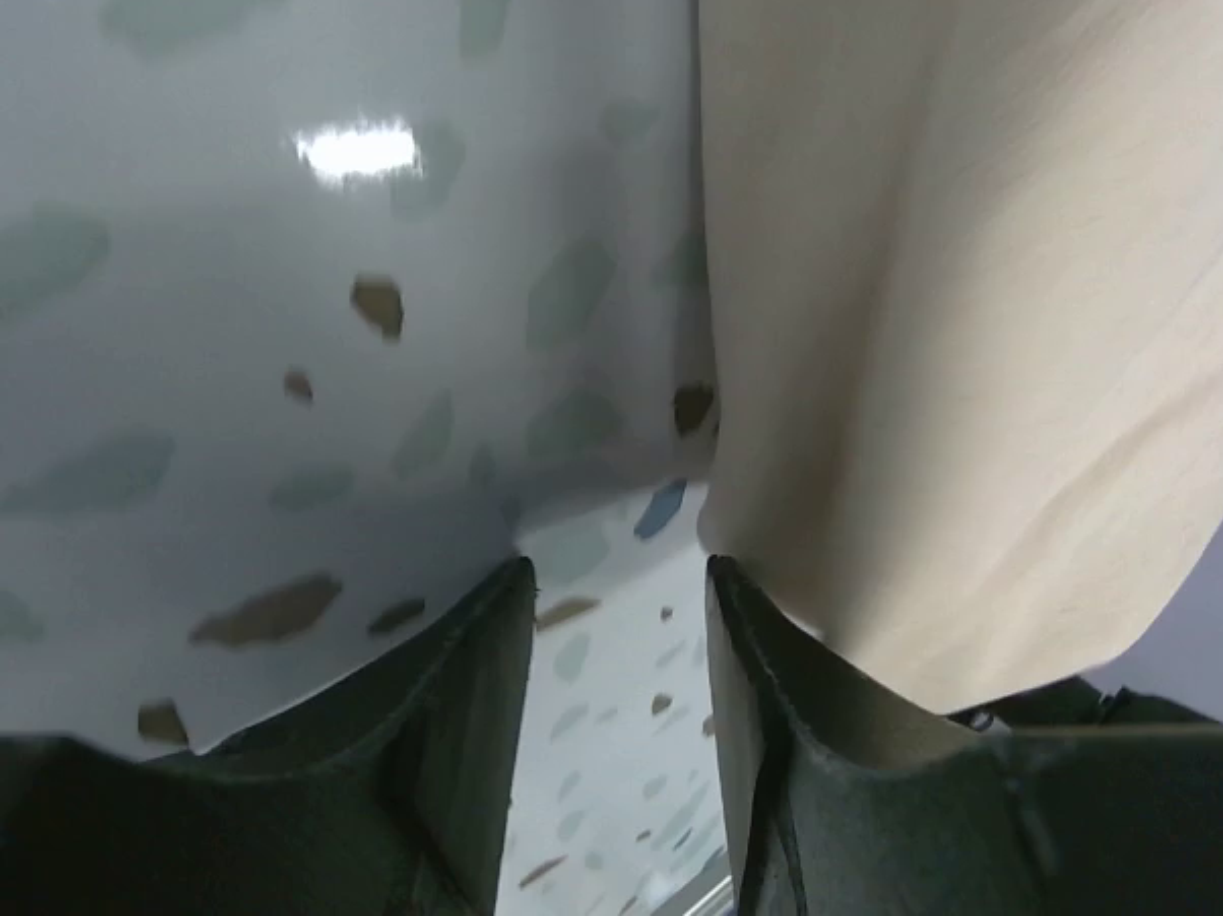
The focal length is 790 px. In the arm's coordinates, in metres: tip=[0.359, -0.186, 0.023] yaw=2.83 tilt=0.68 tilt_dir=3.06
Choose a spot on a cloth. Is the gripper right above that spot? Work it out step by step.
Cloth: at (1004, 179)
Going straight down, the gripper lands at: (580, 525)
Error right in the picture ≈ 0.031 m
Error up in the picture ≈ 0.078 m
Picture right, in the arm's axes = (cos(yaw), sin(yaw)) = (cos(2.83), sin(2.83)) = (-0.952, 0.307)
Picture up, in the arm's axes = (-sin(yaw), cos(yaw)) = (-0.307, -0.952)
Move = error right * picture right + error up * picture up = 0.031 * (-0.952, 0.307) + 0.078 * (-0.307, -0.952) = (-0.053, -0.065) m
Target = tip + move = (0.359, -0.186) + (-0.053, -0.065) = (0.306, -0.251) m
Distance to move = sqrt((-0.053)^2 + (-0.065)^2) = 0.084 m
Lined up (within 0.02 m)? 0.084 >= 0.02, so no
